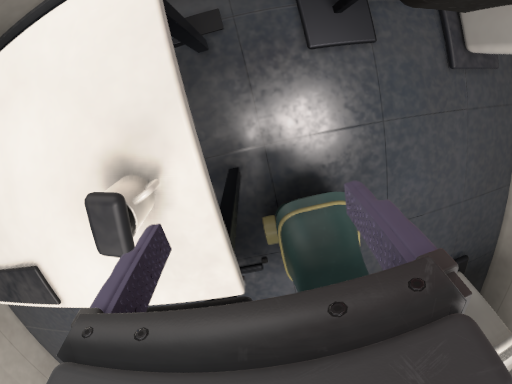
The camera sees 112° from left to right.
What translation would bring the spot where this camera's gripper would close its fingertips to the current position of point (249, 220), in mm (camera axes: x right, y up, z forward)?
(-31, -129, 1181)

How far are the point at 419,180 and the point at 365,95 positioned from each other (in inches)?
22.86

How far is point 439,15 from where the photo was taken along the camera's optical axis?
90.9cm

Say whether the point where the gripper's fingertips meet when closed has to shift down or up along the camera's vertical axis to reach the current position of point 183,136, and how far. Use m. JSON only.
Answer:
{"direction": "up", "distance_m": 0.108}

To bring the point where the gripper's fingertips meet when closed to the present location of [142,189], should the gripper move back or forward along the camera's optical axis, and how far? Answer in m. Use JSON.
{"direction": "forward", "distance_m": 0.263}

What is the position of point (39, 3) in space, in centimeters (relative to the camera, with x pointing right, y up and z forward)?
(-109.8, 95.6, 75.4)

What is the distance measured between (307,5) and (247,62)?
1.216 feet

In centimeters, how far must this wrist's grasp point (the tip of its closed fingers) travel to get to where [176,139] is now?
31.5

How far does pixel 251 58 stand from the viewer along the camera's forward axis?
1.031 meters

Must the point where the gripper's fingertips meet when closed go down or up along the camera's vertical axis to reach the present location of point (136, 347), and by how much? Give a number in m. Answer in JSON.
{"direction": "down", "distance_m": 0.024}

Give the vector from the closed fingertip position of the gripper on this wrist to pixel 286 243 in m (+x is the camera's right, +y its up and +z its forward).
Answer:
(0.123, -0.189, 0.874)

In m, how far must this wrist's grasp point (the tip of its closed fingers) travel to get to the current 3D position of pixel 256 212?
1.167

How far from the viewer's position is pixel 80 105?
1.265 ft

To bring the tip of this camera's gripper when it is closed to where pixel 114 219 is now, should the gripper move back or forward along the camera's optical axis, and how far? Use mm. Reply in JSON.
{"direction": "forward", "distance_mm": 183}

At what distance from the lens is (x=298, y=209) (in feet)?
3.335

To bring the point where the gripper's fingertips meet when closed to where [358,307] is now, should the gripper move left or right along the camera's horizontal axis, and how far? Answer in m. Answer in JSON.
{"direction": "right", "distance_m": 0.025}

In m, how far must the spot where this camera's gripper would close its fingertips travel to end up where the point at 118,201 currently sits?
0.261

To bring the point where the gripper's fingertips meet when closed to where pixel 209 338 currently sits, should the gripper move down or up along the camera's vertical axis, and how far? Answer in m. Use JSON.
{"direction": "down", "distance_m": 0.019}

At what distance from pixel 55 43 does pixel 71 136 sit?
18.8 centimetres

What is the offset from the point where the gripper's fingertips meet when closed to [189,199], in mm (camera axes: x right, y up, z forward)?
(-118, 2, 310)
